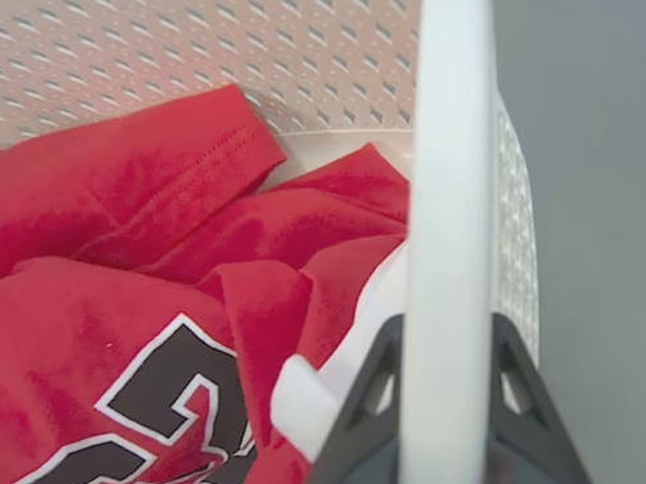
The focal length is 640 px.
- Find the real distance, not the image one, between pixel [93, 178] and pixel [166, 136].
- Roughly 2.8 centimeters in a straight line.
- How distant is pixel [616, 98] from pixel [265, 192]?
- I'd say 12.9 centimeters.
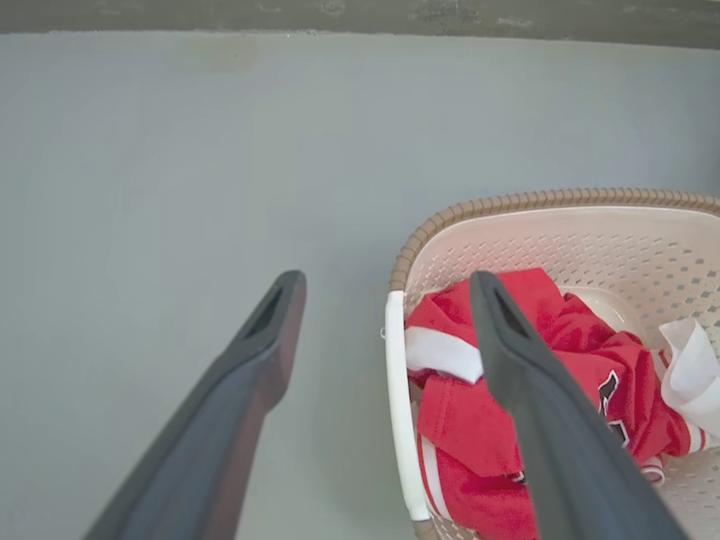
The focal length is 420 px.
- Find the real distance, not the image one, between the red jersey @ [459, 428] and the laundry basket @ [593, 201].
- Roughly 17.8 centimeters in a straight line.
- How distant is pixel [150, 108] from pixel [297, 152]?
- I'd say 15.0 centimeters.
